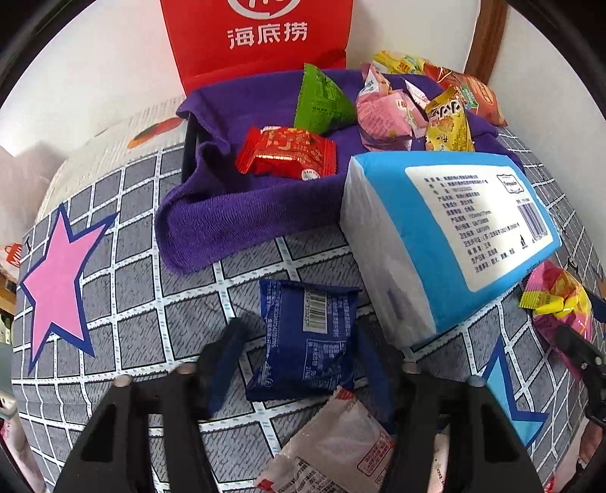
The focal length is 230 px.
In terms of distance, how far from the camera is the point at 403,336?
3.78 inches

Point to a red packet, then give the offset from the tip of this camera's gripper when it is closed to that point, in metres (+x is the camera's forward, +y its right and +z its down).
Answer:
(288, 154), offset (0.013, -0.006, -0.107)

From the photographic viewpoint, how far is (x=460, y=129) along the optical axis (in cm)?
15.3

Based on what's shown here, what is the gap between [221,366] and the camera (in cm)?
8.1

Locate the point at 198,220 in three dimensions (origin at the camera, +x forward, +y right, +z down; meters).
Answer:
(0.113, -0.053, -0.023)

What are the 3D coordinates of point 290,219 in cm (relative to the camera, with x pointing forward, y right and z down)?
(13.1, -0.4, -2.5)

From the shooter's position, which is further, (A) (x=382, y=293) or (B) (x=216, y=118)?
(B) (x=216, y=118)

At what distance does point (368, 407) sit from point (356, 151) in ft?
0.609

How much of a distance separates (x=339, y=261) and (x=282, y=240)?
0.123 ft

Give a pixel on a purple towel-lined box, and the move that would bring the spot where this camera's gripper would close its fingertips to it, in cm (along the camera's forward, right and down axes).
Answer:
(246,197), offset (-1.7, -2.6, -6.8)

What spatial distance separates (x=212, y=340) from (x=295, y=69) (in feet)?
1.025

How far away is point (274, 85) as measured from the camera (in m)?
0.208

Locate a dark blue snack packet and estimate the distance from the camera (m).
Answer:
[303,338], 0.102 m

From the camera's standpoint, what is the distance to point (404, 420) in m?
0.054

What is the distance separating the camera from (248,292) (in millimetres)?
128

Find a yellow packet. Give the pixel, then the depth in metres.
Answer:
[449,121], 0.155 metres

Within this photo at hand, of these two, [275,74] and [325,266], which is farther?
[275,74]

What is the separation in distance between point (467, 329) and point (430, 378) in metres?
0.074

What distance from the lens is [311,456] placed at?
2.99 inches

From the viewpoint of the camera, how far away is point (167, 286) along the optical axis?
0.128m

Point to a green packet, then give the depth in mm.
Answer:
(322,101), 154 mm

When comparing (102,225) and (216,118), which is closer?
(102,225)
